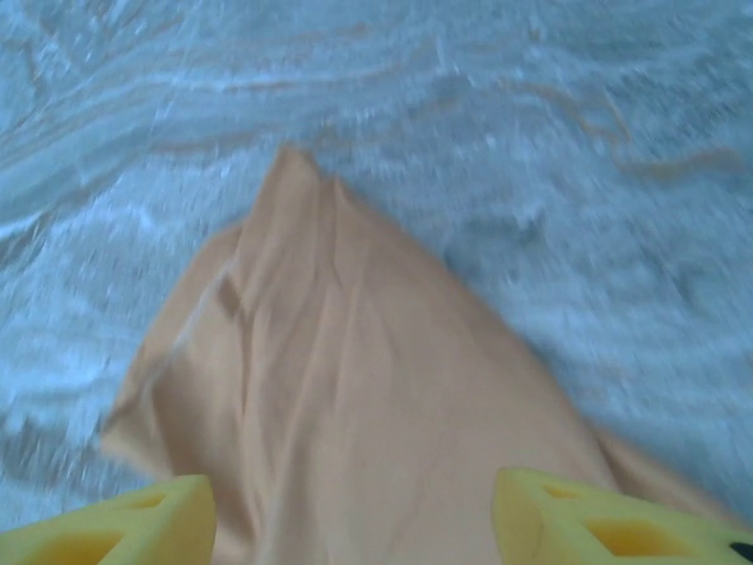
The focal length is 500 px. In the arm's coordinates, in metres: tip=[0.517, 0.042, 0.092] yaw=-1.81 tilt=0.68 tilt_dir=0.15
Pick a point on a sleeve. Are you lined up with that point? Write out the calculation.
Sleeve: pixel (358, 384)
Going straight down, the gripper lands at: (416, 453)
Gap right in the picture ≈ -0.018 m
Gap up in the picture ≈ 0.022 m
Picture right, in the arm's axes = (cos(yaw), sin(yaw)) = (cos(-1.81), sin(-1.81)) = (-0.237, -0.972)
Picture up, in the arm's axes = (-sin(yaw), cos(yaw)) = (0.972, -0.237)
Move = gap right * picture right + gap up * picture up = -0.018 * (-0.237, -0.972) + 0.022 * (0.972, -0.237) = (0.026, 0.012) m
New position = tip + move = (0.517, 0.042) + (0.026, 0.012) = (0.543, 0.054) m
Length of the move = sqrt(0.026^2 + 0.012^2) = 0.029 m
Lined up (within 0.02 m)? 0.029 >= 0.02, so no
